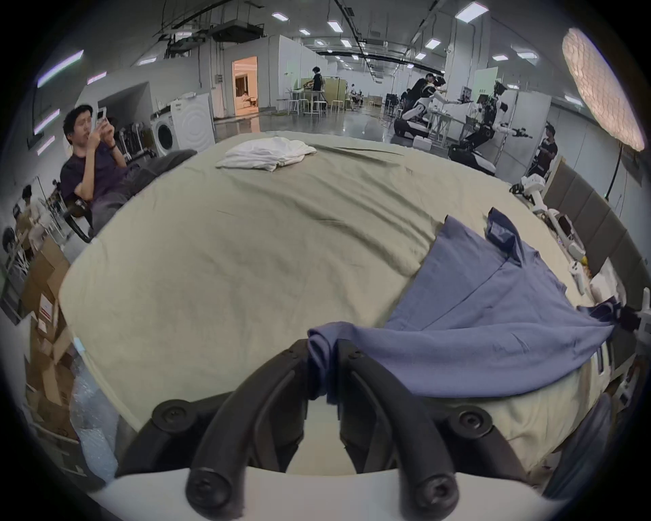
**In this picture, how far from the camera is the surface at 389,312? Use cm. Roughly is fine. Don't use digits.**
Twenty-two centimetres.

**What's the depth of the surface at 218,310 in this frame? Use cm. Roughly is fine. Don't use digits.**
Twenty-one centimetres.

**Depth check: which is nearer the camera, the surface at 302,158 or the surface at 266,374?**
The surface at 266,374.

**At what distance from the camera does the surface at 299,363 appear? Use cm. Roughly is fine. Don't use digits.**
Eight centimetres.

**How far is the surface at 299,363 to the surface at 218,310? Use cm. Roughly is fine. Don't use digits.**
Eighteen centimetres.

**Please identify which of the surface at 306,105 and the surface at 354,287 is nearest the camera.**
The surface at 354,287.

**what's the real distance the surface at 266,374 to the surface at 354,287
Use cm. Roughly is fine. Don't use digits.**
Eighteen centimetres.

**Tell me the distance between the surface at 389,312 and the surface at 306,105. Use cm. Roughly is fine. Don't use digits.**
Six hundred two centimetres.

